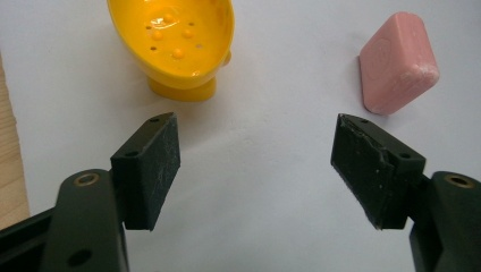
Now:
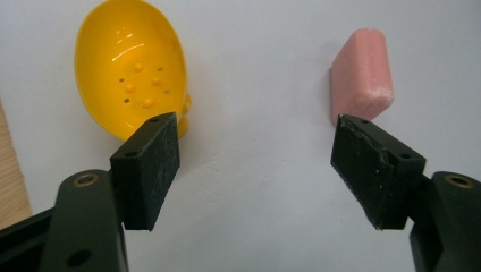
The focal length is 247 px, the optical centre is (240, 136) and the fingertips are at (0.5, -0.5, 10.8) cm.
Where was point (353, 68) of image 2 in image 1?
[394, 46]
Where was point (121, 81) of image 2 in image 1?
[148, 28]
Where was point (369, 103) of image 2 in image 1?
[415, 79]
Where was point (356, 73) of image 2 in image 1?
[398, 51]
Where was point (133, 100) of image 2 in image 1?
[161, 49]
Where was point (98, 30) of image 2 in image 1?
out of view
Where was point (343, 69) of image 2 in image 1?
[379, 51]
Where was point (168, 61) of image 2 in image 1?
[202, 17]
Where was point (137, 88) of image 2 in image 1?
[166, 38]
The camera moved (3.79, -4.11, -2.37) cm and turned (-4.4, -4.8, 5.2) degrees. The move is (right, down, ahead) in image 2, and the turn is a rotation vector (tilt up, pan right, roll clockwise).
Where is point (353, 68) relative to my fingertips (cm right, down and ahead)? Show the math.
In image 1: (394, 46)
Lens distortion: small
Corrected for the turn = (394, 46) rotated by (4.4, 4.8, -5.2) degrees = (420, 2)
Shift in x = 420 − 353 = 67 px
Pixels from centre = 420 − 240 = 180 px
Depth = (focal length × move right − pixels from centre × move ahead) / shift = (247 × 3.79 − 180 × (-2.37)) / 67 = (936.13 − (-426.6)) / 67 = 1362.73 / 67 = 20.3 cm
Right of the camera = (x − centre x) × depth / focal length = (353 − 240) × 20.3 / 247 = 9.3 cm
Down from the camera = (y − centre y) × depth / focal length = (68 − 136) × 20.3 / 247 = -5.6 cm
From the fingertips = (right, down, depth) − fingertips = (9.3, -5.6, 20.3) − (0.5, -0.5, 10.8) = (8.8, -5.1, 9.5) cm
Would the fingertips close on that exact spot? no
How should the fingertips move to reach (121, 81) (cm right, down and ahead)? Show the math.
In image 1: (148, 28)
Lens distortion: small
Corrected for the turn = (148, 28) rotated by (4.4, 4.8, -5.2) degrees = (158, 16)
Shift in y = 16 − 81 = -65 px
Pixels from centre = 16 − 136 = -120 px
Depth = (focal length × move down − pixels from centre × move ahead) / shift = (247 × (-4.11) − (-120) × (-2.37)) / (-65) = (-1015.17 − 284.4) / (-65) = -1299.57 / (-65) = 20.0 cm
Right of the camera = (x − centre x) × depth / focal length = (121 − 240) × 20.0 / 247 = -9.6 cm
Down from the camera = (y − centre y) × depth / focal length = (81 − 136) × 20.0 / 247 = -4.5 cm
From the fingertips = (right, down, depth) − fingertips = (-9.6, -4.5, 20.0) − (0.5, -0.5, 10.8) = (-10.1, -4.0, 9.2) cm
Would the fingertips close on that exact spot? no
